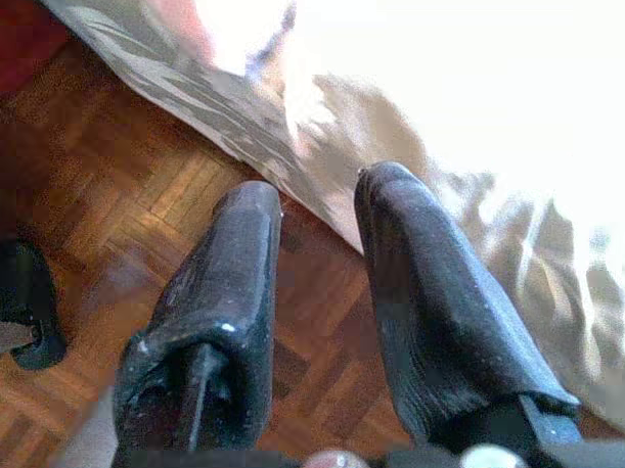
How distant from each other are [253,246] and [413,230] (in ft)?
0.087

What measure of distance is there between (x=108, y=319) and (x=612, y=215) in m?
0.658

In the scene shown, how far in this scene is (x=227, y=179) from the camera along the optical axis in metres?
0.647

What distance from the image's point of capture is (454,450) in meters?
0.066

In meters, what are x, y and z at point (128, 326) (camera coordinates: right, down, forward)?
(-0.294, 0.147, 0.644)

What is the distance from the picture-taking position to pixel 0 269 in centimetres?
59.3

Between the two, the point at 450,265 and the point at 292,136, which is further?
the point at 292,136

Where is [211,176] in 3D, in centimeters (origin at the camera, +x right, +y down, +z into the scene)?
(-16.2, -9.1, 64.5)

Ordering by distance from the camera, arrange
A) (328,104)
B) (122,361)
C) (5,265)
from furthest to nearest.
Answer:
(5,265)
(328,104)
(122,361)

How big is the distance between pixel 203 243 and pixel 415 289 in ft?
0.118

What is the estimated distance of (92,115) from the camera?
0.626 m

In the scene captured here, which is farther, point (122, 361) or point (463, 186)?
point (463, 186)

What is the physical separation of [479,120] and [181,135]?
0.507 metres

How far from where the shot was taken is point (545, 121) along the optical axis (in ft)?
0.798

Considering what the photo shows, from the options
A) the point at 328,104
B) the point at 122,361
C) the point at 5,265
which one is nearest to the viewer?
the point at 122,361

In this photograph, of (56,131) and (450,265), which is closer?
(450,265)

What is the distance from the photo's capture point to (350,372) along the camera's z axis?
68.1 centimetres

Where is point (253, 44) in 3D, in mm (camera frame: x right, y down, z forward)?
(-36, -113, 241)

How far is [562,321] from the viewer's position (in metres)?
0.300

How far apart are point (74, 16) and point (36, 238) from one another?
42.5 cm

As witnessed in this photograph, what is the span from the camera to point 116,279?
642mm

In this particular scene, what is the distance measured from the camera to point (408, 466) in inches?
2.02

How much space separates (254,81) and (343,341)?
1.671 feet
